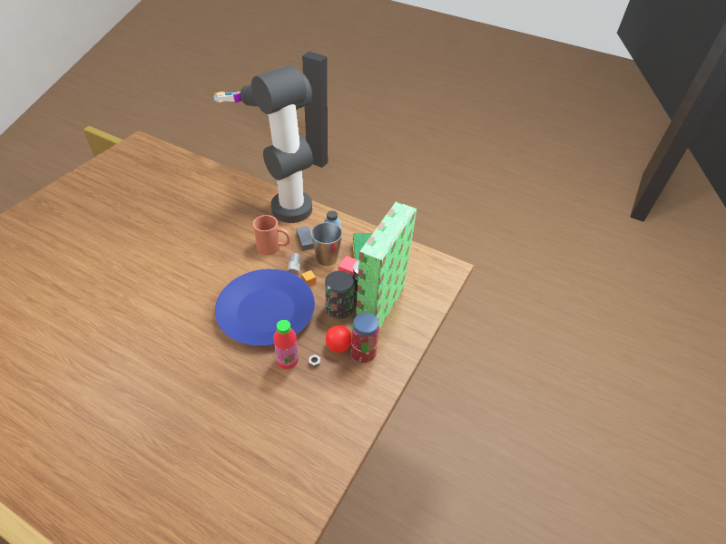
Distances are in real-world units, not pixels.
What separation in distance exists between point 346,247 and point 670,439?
5.443 feet

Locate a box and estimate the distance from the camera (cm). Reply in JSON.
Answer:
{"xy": [385, 263], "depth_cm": 110.8}

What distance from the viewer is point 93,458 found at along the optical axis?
41.16 inches

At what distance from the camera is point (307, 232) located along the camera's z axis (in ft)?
4.923

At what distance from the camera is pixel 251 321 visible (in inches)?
50.95

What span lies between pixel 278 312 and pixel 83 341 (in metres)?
0.471

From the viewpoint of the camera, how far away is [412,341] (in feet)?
4.194

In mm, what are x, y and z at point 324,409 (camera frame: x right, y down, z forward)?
(-86, 308, 1142)

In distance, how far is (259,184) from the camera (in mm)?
1681

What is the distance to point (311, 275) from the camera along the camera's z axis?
4.515 feet

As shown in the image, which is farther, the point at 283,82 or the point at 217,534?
the point at 283,82

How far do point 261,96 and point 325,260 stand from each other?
0.459 m

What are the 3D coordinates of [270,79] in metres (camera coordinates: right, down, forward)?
(-0.228, -0.478, 1.264)

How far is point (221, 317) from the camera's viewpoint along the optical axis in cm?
128.0

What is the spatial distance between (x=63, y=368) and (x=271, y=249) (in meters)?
0.585

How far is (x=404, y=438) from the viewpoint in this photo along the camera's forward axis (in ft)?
6.818

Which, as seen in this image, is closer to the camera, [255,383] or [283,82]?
[255,383]

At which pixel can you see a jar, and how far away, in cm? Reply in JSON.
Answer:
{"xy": [364, 337], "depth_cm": 115.1}

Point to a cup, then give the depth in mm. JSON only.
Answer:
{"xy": [327, 235], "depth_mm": 1444}

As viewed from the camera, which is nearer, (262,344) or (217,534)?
(217,534)

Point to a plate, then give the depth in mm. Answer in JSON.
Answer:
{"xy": [263, 306], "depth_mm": 1330}
